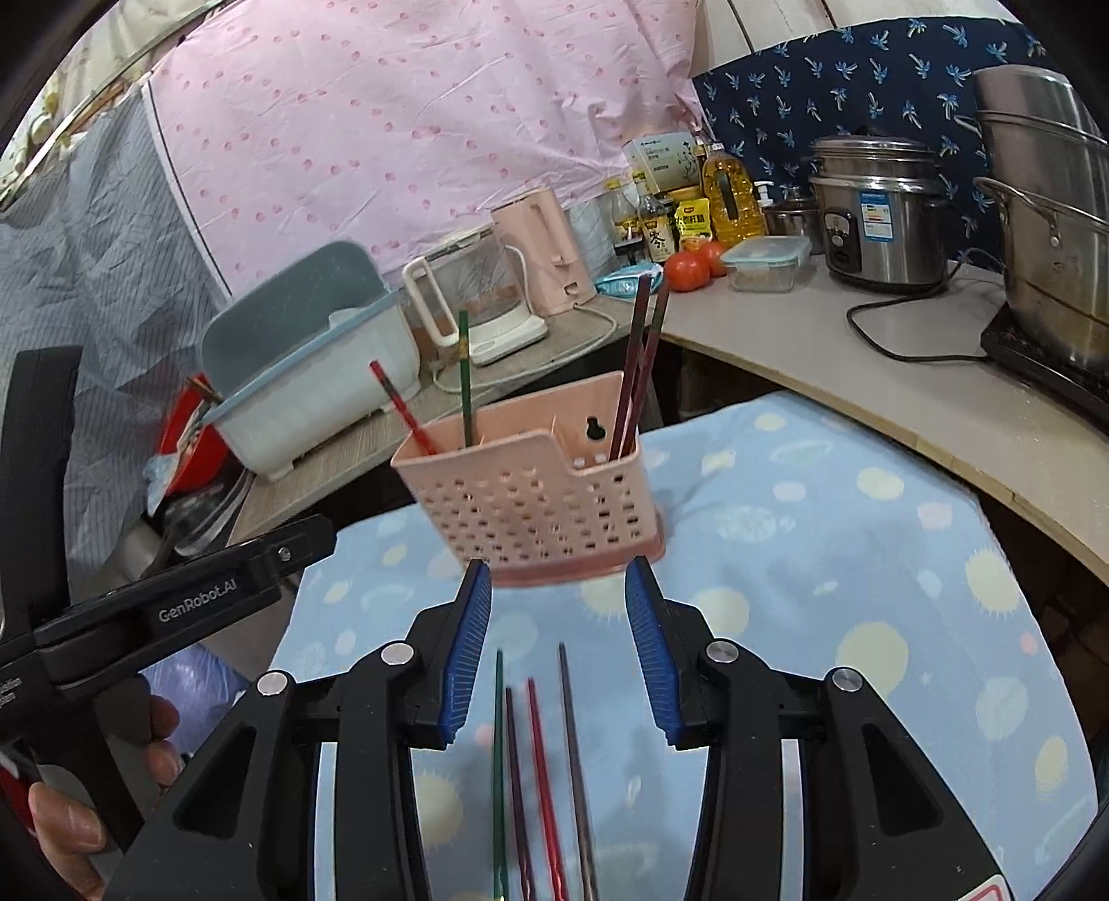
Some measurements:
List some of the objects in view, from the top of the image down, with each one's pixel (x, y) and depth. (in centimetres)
cooking oil bottle: [736, 216]; 71.9 cm
yellow seasoning packet: [692, 217]; 81.4 cm
red tomato: [711, 251]; 74.5 cm
clear plastic food container: [772, 263]; 58.0 cm
red tomato: [685, 271]; 72.7 cm
chopstick: [641, 302]; 27.1 cm
chopstick: [644, 375]; 29.6 cm
white dish storage box: [326, 385]; 60.5 cm
pink plastic basket: [533, 500]; 31.5 cm

